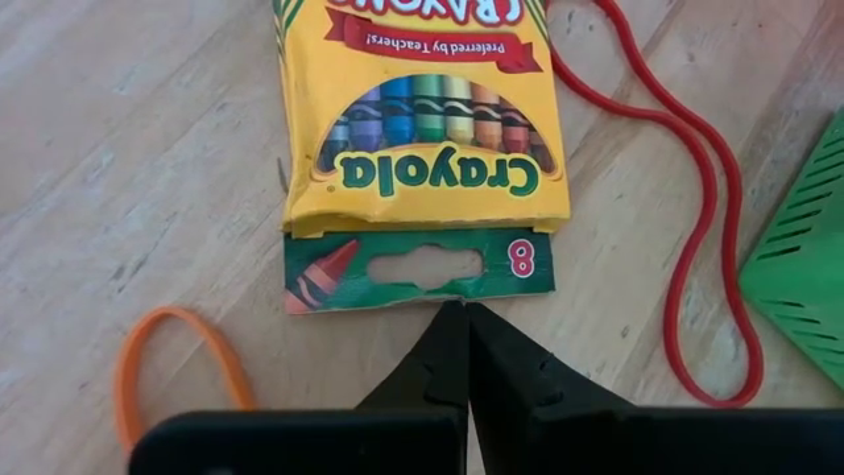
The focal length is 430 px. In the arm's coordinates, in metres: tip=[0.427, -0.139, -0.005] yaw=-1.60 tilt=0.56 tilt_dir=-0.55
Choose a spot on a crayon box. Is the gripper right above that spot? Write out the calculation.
Crayon box: at (421, 126)
Going straight down, the gripper lands at: (465, 316)
Offset right in the picture ≈ -0.017 m
Offset up in the picture ≈ 0.042 m
Picture right, in the arm's axes = (cos(yaw), sin(yaw)) = (cos(-1.60), sin(-1.60)) = (-0.029, -1.000)
Picture up, in the arm's axes = (-sin(yaw), cos(yaw)) = (1.000, -0.029)
Move = offset right × picture right + offset up × picture up = -0.017 × (-0.029, -1.000) + 0.042 × (1.000, -0.029) = (0.042, 0.016) m
Target = tip + move = (0.427, -0.139) + (0.042, 0.016) = (0.469, -0.123) m
Distance to move = √(0.042² + 0.016²) = 0.045 m
Lined up (within 0.02 m)? 0.045 ≥ 0.02, so no
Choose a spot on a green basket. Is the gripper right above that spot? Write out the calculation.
Green basket: at (805, 264)
Going straight down, the gripper lands at: (465, 316)
Offset right in the picture ≈ 0.081 m
Offset up in the picture ≈ 0.013 m
Picture right, in the arm's axes = (cos(yaw), sin(yaw)) = (cos(-1.60), sin(-1.60)) = (-0.029, -1.000)
Picture up, in the arm's axes = (-sin(yaw), cos(yaw)) = (1.000, -0.029)
Move = offset right × picture right + offset up × picture up = 0.081 × (-0.029, -1.000) + 0.013 × (1.000, -0.029) = (0.011, -0.081) m
Target = tip + move = (0.427, -0.139) + (0.011, -0.081) = (0.438, -0.220) m
Distance to move = √(0.011² + (-0.081)²) = 0.082 m
Lined up (within 0.02 m)? 0.082 ≥ 0.02, so no
